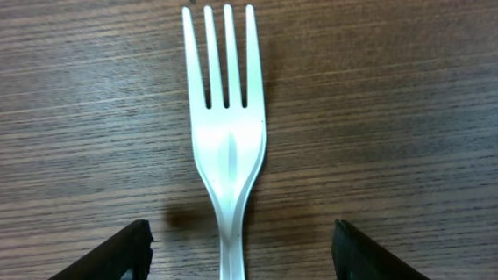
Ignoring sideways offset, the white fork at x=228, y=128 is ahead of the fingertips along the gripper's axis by 2.2 cm.
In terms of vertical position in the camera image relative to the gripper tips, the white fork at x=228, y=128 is further up.
